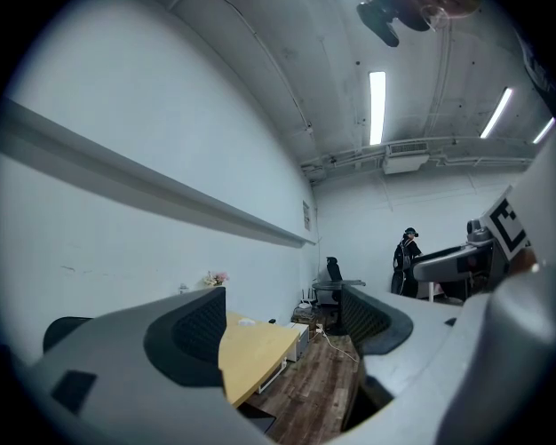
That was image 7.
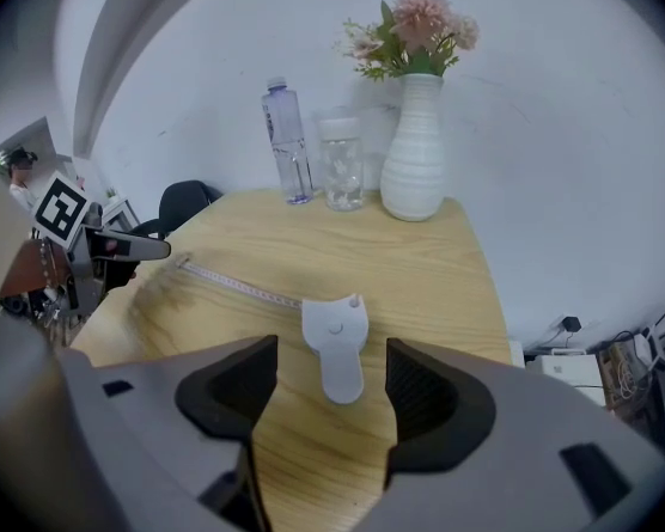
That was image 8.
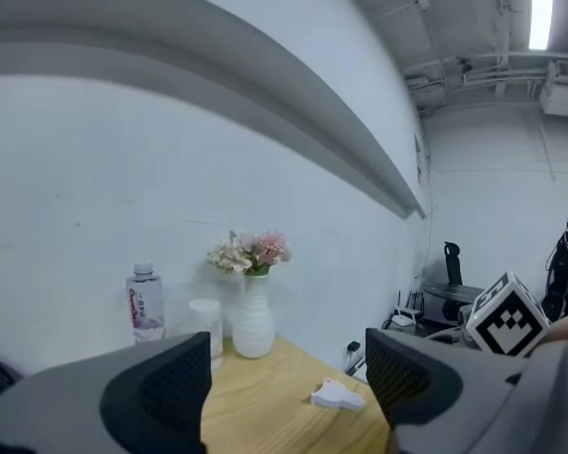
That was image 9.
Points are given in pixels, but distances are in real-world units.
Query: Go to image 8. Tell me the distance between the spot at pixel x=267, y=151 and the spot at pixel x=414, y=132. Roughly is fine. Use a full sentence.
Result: From the spot at pixel x=267, y=151 to the spot at pixel x=414, y=132 it is 0.3 meters.
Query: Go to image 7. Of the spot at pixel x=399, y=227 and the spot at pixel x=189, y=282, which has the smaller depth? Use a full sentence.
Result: Comparing the spot at pixel x=399, y=227 with the spot at pixel x=189, y=282, the nearer to the camera is the spot at pixel x=189, y=282.
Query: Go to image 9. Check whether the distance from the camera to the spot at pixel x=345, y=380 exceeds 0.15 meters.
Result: Yes
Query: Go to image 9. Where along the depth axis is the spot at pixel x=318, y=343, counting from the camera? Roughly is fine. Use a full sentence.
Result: From where the picture was taken, the spot at pixel x=318, y=343 is about 0.7 meters away.
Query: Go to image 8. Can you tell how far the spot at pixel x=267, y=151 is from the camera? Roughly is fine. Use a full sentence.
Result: The range from the camera to the spot at pixel x=267, y=151 is 0.4 meters.
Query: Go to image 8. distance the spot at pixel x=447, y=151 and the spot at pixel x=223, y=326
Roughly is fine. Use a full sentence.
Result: The estimated distance from the spot at pixel x=223, y=326 to the spot at pixel x=447, y=151 is 0.4 meters.
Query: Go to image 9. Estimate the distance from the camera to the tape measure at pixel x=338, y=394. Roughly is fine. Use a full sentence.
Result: From the look of it, the tape measure at pixel x=338, y=394 is 0.2 meters from the camera.
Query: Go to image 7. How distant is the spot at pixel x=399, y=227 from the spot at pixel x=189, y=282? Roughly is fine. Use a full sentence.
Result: Between the spot at pixel x=189, y=282 and the spot at pixel x=399, y=227, the distance is 3.6 meters.
